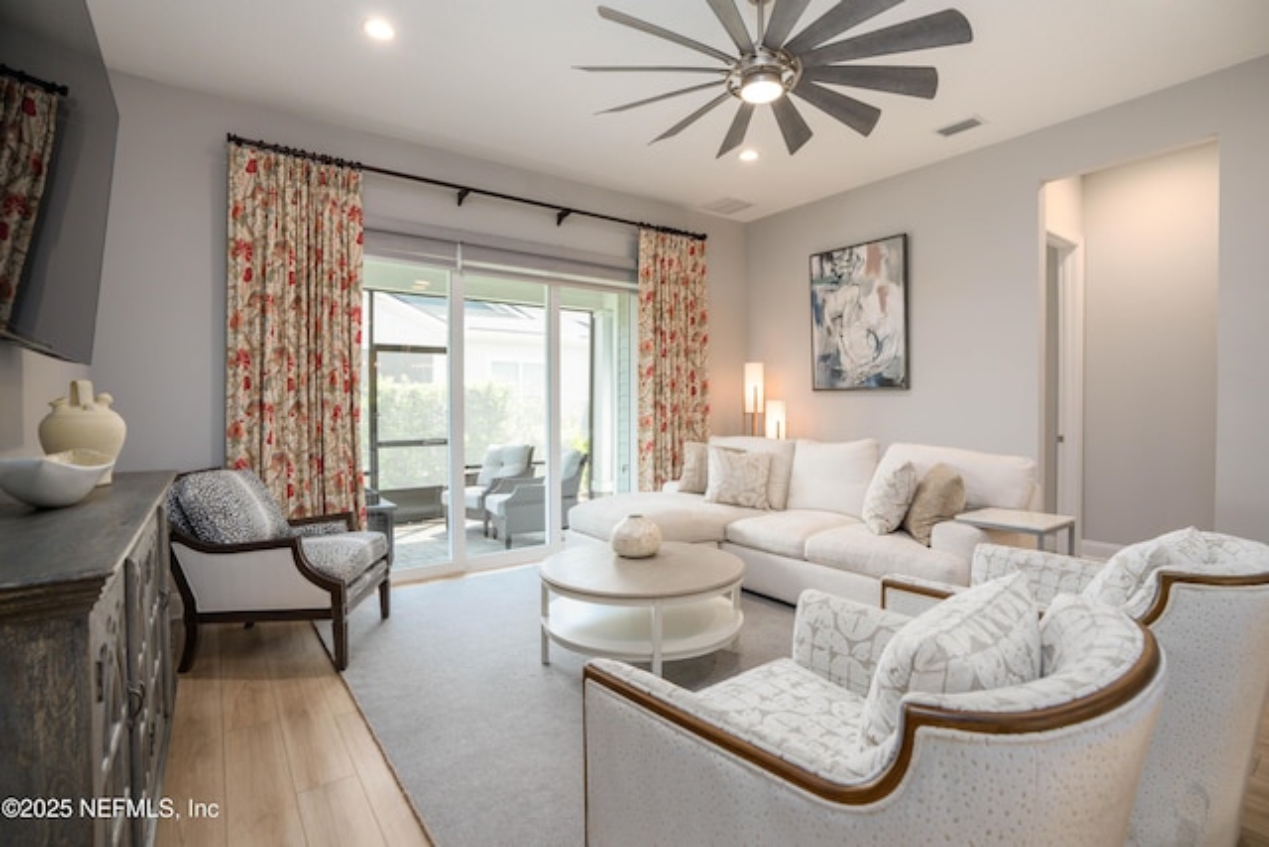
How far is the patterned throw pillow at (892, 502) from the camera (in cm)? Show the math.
Edge pixels: (903, 461), (876, 534)
Actual size ≈ 42.3 cm
Apparent size = √((903 − 876)² + (534 − 461)²) = 78 px
Focal length ≈ 620 px
Depth = focal length × actual size ÷ apparent size = 620 × 42.3 ÷ 78 = 336.2 cm
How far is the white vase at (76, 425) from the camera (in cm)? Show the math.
Edge pixels: (48, 405), (123, 447)
Actual size ≈ 27.9 cm
Apparent size = √((123 − 48)² + (447 − 405)²) = 86 px
Depth = focal length × actual size ÷ apparent size = 620 × 27.9 ÷ 86 = 201.1 cm
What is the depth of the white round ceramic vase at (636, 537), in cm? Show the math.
Edge pixels: (610, 538), (662, 538)
Actual size ≈ 24.2 cm
Apparent size = 662 − 610 = 52 px
Depth = focal length × actual size ÷ apparent size = 620 × 24.2 ÷ 52 = 288.5 cm
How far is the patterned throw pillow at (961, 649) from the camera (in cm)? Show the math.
Edge pixels: (861, 715), (1040, 640)
Actual size ≈ 30.1 cm
Apparent size = √((1040 − 861)² + (715 − 640)²) = 194 px
Depth = focal length × actual size ÷ apparent size = 620 × 30.1 ÷ 194 = 96.2 cm
